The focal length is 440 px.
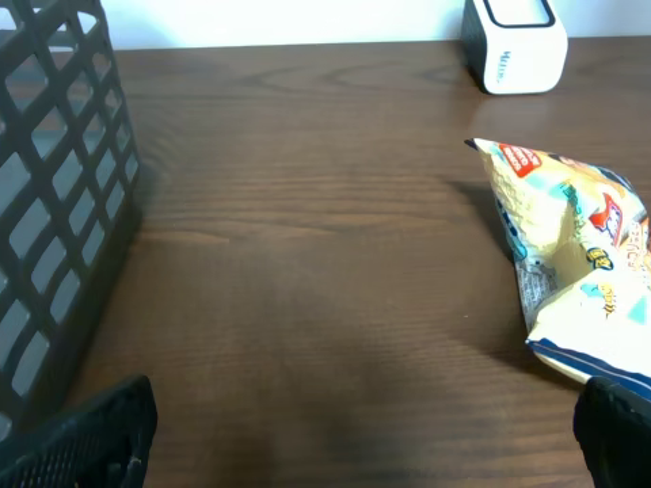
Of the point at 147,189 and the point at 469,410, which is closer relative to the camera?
the point at 469,410

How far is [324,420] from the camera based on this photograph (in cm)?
22.5

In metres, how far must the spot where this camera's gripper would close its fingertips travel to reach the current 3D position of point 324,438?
0.139

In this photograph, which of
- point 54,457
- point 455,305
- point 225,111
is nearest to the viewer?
point 54,457

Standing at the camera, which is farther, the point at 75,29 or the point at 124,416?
the point at 75,29

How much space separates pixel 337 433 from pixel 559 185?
185mm

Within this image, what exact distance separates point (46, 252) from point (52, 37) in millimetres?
98

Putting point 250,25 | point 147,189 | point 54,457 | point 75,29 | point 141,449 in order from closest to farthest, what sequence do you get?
point 54,457 < point 141,449 < point 75,29 < point 147,189 < point 250,25

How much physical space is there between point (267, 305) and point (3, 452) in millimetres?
210

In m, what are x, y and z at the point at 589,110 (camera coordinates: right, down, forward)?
(0.276, -0.140, 0.436)

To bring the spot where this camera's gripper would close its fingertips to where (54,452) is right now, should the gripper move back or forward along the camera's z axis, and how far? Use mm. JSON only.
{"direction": "back", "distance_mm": 23}

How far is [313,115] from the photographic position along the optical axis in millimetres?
436

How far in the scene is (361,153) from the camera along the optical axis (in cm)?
38.8

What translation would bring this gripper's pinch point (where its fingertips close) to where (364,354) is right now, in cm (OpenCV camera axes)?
(1.5, 2.9, 15.5)

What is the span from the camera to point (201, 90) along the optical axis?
475 mm

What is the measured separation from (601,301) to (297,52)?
18.67 inches

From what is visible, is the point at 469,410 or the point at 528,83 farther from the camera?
the point at 528,83

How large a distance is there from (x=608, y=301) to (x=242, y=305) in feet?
0.653

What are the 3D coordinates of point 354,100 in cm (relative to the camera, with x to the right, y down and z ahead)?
(3.1, -14.8, 45.4)

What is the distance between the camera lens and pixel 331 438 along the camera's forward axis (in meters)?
0.218

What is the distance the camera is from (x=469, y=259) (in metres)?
0.297

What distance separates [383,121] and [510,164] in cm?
19.0

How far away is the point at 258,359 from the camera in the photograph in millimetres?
251

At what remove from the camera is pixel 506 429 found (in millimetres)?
217

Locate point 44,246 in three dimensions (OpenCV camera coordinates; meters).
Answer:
(-0.121, 0.001, 0.200)

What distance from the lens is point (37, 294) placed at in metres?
0.197

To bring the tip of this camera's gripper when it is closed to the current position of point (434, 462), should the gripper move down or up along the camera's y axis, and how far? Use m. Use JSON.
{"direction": "down", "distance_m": 0.072}
